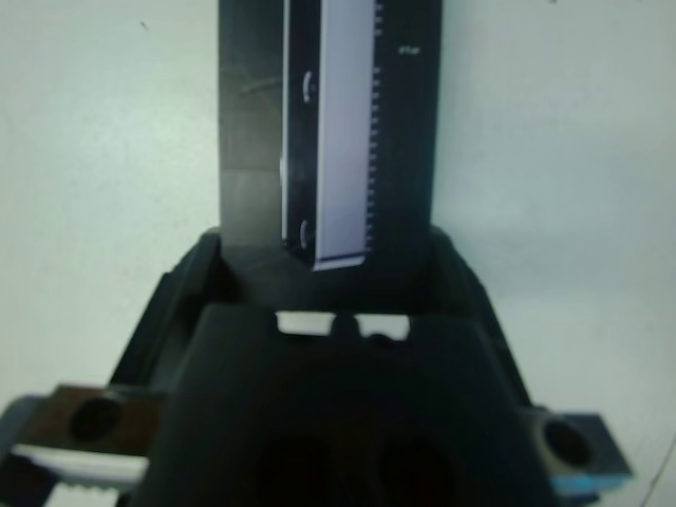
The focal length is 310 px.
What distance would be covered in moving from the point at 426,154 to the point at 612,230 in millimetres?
102

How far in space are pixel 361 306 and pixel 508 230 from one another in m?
0.082

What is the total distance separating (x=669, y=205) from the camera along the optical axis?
127 mm

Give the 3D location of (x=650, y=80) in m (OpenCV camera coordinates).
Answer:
(0.134, -0.071, 0.119)

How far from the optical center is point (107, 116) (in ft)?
0.412

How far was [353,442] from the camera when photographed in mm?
41

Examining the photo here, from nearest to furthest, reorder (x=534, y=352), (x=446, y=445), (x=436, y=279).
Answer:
(x=446, y=445), (x=436, y=279), (x=534, y=352)

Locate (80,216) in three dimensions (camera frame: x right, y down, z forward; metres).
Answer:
(-0.102, -0.017, 0.133)

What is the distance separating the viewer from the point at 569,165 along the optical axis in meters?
0.126

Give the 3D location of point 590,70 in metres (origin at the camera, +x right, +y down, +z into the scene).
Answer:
(0.107, -0.073, 0.119)

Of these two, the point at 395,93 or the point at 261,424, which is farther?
the point at 395,93

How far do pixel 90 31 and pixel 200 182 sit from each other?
71mm

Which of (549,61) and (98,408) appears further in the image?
(549,61)

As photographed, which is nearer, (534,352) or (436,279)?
(436,279)

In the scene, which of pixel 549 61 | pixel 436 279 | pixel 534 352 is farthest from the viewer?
pixel 534 352

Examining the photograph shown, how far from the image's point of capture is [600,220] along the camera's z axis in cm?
12.9

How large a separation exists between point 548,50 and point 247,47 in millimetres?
115

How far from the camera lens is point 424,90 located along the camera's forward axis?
0.090 metres

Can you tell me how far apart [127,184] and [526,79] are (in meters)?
0.166

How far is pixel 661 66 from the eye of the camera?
0.118m

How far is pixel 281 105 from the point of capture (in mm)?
88

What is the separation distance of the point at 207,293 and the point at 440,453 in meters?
0.063

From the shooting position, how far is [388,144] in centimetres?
9.0
